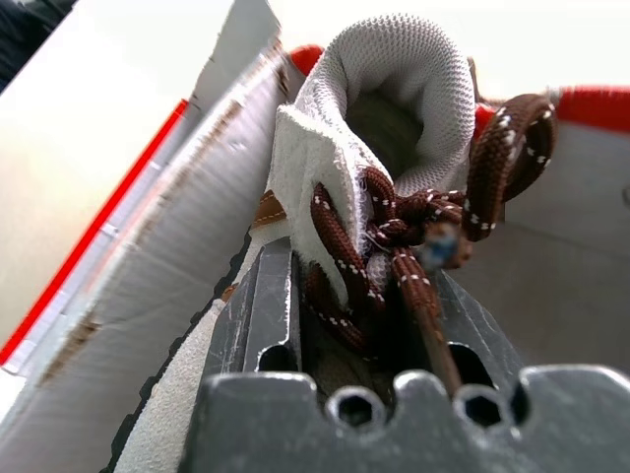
Q: Does the whitish shoe seen at (393, 89) lie beyond 2 inches of the camera?
A: yes
Q: Which of the spot at pixel (286, 304) and the spot at pixel (449, 80) is the camera farther from?
A: the spot at pixel (449, 80)
Q: Can you tell how far the spot at pixel (369, 95) is from the camera in inches? Round it. Write numbers in words.
A: four inches
Q: The spot at pixel (365, 318) — depth in inches? Round it. Write numbers in words.
A: three inches
Q: Distance, the spot at pixel (440, 79) to the spot at pixel (401, 263) in inches? Round it. Write numbers in words.
A: two inches
